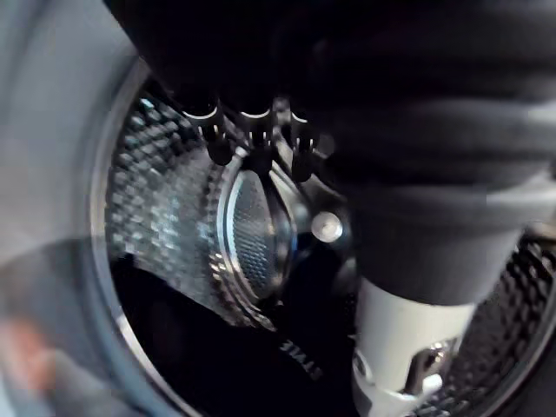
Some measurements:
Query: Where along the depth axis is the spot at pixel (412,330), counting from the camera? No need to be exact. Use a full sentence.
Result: The spot at pixel (412,330) is at a depth of 0.08 m.
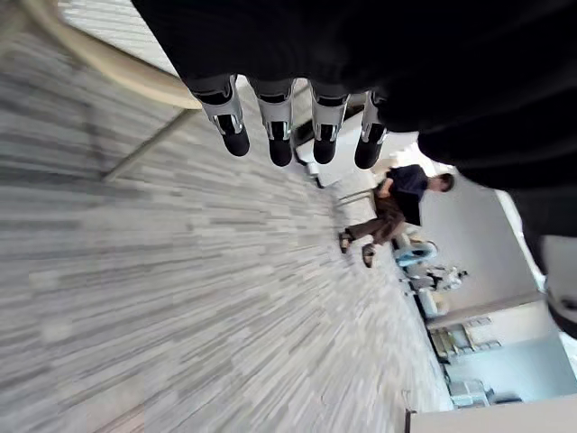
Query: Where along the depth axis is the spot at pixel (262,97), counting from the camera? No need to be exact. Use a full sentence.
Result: The spot at pixel (262,97) is at a depth of 0.13 m.
